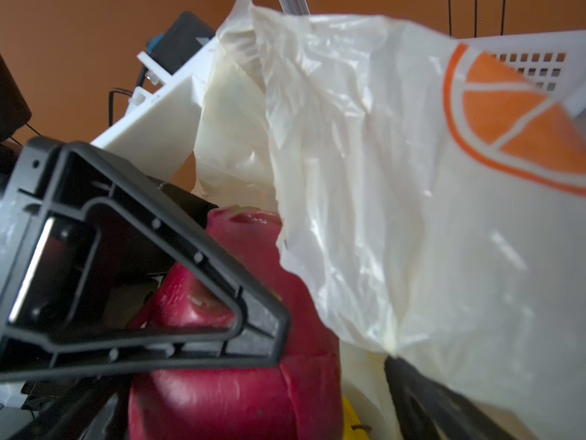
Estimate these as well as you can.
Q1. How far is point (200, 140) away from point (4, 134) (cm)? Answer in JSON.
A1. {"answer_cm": 10.2}

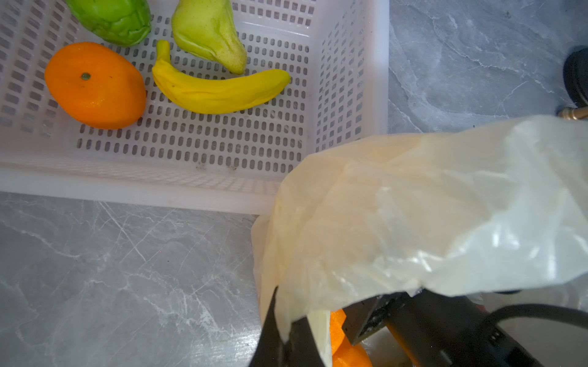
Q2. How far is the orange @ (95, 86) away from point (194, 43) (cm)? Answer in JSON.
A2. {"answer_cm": 10.0}

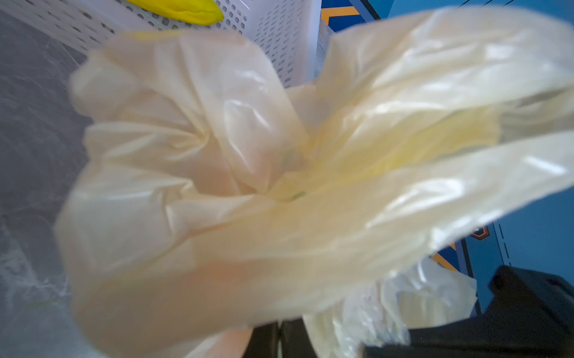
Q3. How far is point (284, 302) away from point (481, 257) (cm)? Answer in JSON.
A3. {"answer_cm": 74.2}

